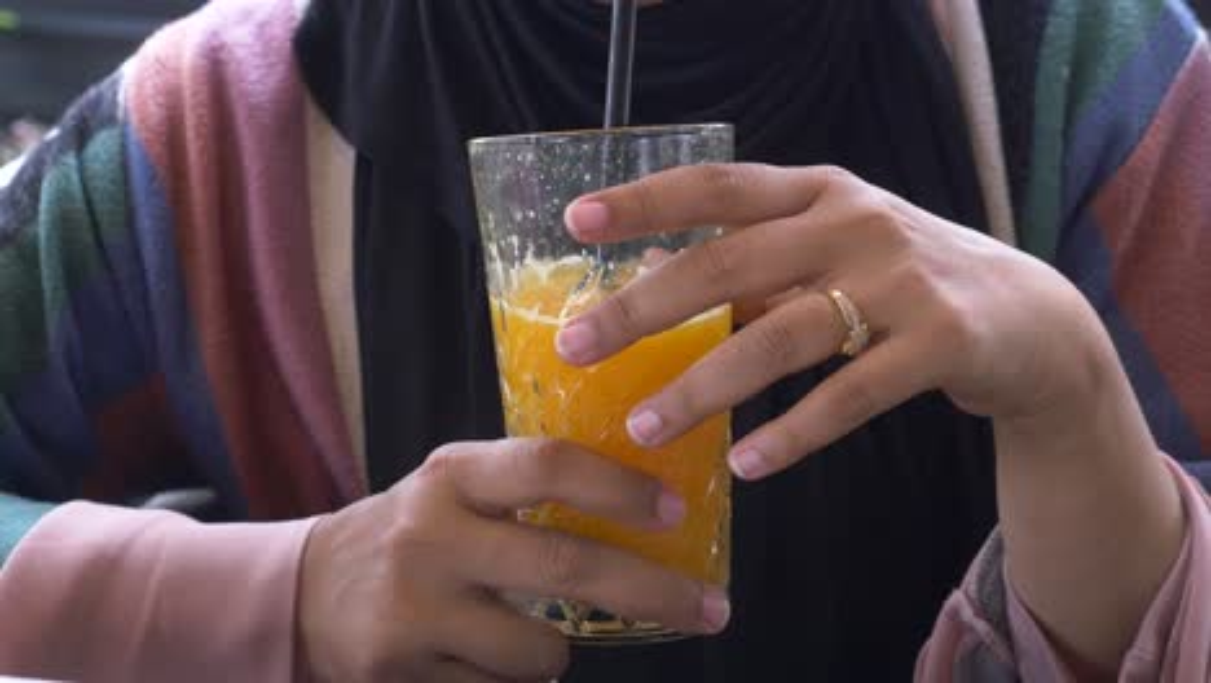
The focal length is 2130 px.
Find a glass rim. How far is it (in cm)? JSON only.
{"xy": [599, 133], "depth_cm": 59.9}
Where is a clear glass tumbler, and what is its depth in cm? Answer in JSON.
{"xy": [614, 384], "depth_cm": 61.2}
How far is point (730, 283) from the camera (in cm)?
59.2
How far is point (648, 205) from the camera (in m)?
0.581
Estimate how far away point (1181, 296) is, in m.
0.791
